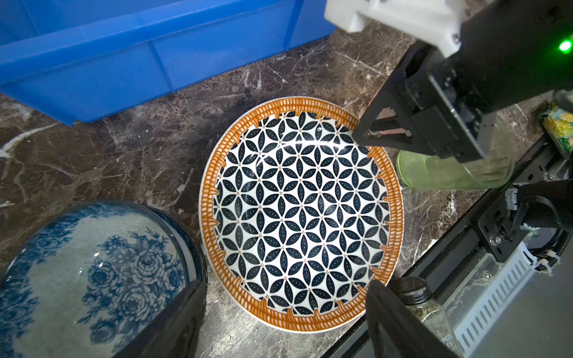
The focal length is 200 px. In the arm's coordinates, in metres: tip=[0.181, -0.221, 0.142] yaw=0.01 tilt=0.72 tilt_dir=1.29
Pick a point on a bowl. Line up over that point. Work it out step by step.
Bowl: at (93, 272)
Going straight down, the gripper lands at: (255, 259)
Gap right in the picture ≈ -0.126 m
Gap up in the picture ≈ -0.001 m
Picture right, in the arm's axes = (cos(yaw), sin(yaw)) = (cos(0.01), sin(0.01)) = (1.000, 0.010)
Picture up, in the arm's axes = (-sin(yaw), cos(yaw)) = (-0.010, 1.000)
Move = gap right × picture right + gap up × picture up = -0.126 × (1.000, 0.010) + (-0.001) × (-0.010, 1.000) = (-0.126, -0.002) m
Goal = tip + move = (0.181, -0.221) + (-0.126, -0.002) = (0.055, -0.223) m
Distance to move = √((-0.126)² + (-0.002)²) = 0.126 m
Lined up before moving (within 0.02 m)? 0.126 ≥ 0.02, so no
